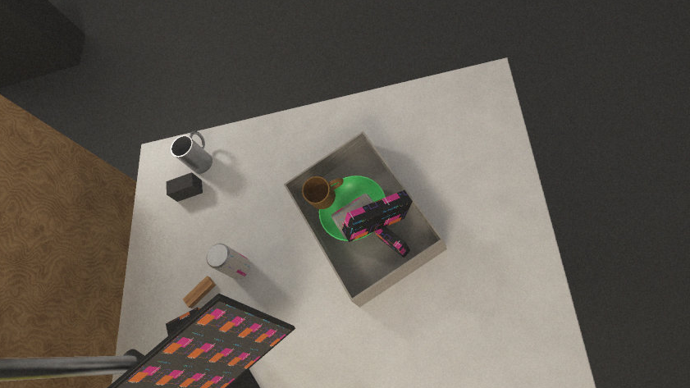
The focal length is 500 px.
### What's the camera's distance to the box located at (x=376, y=215) in centimeters?
Approximately 115 centimetres

### The spot at (x=281, y=34) or the mug located at (x=320, y=190), which one's closer?
The mug located at (x=320, y=190)

### The box located at (x=376, y=215) is how far from the mug located at (x=320, y=190) in centimeters?
Approximately 25 centimetres

### Say the depth of the block located at (x=198, y=292). [centimeters]
Approximately 137 centimetres

### Need the closer of the spot at (x=175, y=140) and the spot at (x=358, y=298) to the camera.
The spot at (x=358, y=298)

### Compute the depth of the spot at (x=212, y=283) in camera coordinates. [centimeters]
Approximately 137 centimetres

### What depth would a depth sensor at the camera report for the spot at (x=107, y=185) in centimeters?
Approximately 177 centimetres

